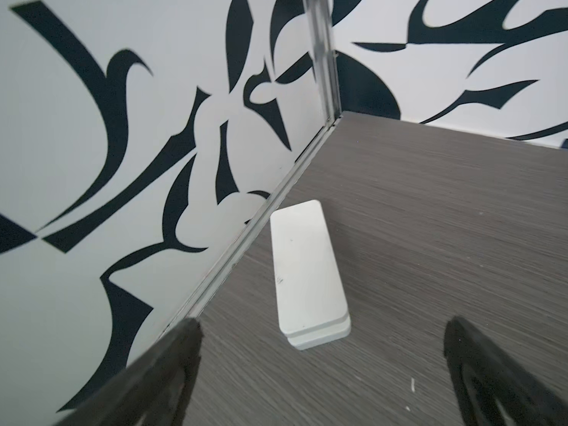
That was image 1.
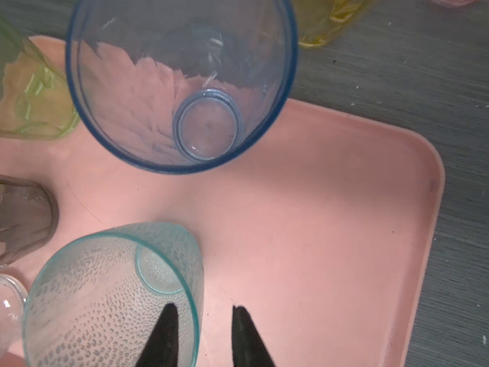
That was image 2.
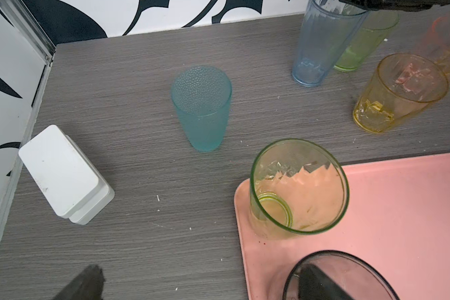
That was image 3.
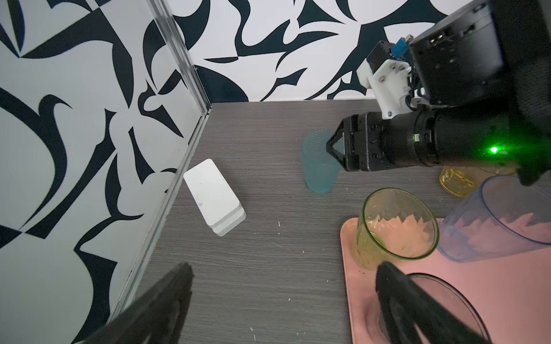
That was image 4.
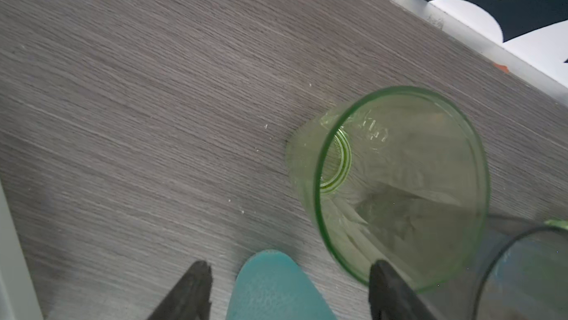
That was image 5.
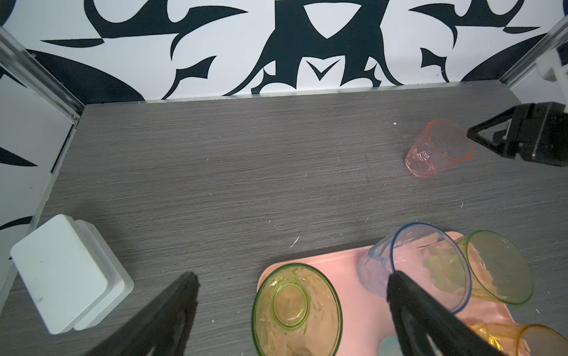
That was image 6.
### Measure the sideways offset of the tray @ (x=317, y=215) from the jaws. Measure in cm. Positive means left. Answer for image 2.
-9.4

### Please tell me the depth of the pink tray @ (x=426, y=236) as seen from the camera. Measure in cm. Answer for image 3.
29.6

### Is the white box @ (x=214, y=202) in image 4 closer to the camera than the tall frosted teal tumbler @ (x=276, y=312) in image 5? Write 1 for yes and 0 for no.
0

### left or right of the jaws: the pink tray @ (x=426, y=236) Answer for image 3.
right

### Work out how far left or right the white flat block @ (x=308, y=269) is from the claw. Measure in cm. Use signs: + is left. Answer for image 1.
+1.0

